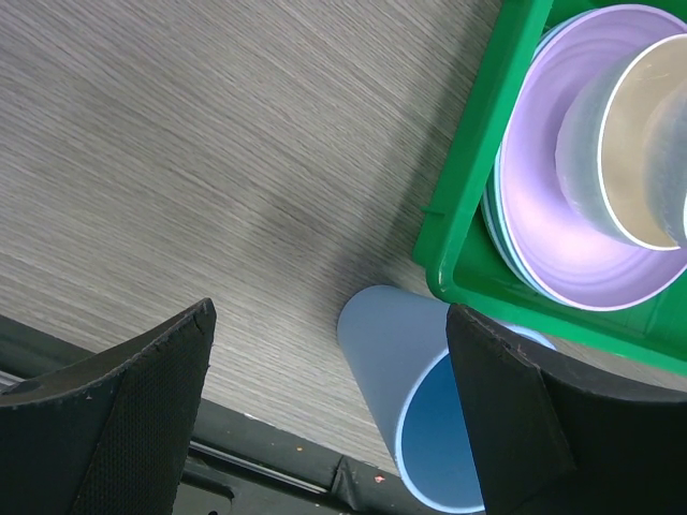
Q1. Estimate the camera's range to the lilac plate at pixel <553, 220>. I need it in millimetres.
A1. 299

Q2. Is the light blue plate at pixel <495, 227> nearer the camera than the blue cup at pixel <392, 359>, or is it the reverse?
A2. blue cup

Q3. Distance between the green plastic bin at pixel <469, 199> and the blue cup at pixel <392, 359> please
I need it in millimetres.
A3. 102

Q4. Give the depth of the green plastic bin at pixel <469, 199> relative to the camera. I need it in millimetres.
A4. 233

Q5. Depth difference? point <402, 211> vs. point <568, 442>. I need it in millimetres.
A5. 215

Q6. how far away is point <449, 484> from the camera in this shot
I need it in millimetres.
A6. 189

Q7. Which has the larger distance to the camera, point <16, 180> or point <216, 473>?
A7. point <216, 473>

